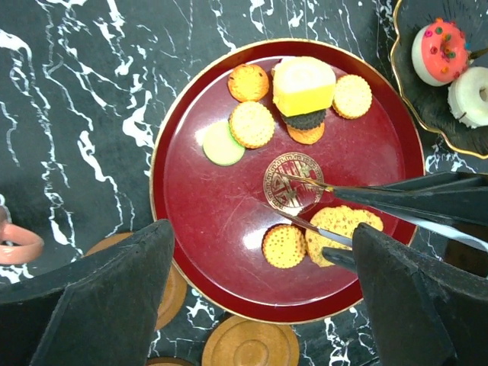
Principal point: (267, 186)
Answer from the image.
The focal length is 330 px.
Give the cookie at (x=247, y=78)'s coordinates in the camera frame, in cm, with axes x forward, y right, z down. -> (34.4, -2.0, -11.3)
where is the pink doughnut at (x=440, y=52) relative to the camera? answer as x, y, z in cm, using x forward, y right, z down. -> (35.7, 19.0, -14.6)
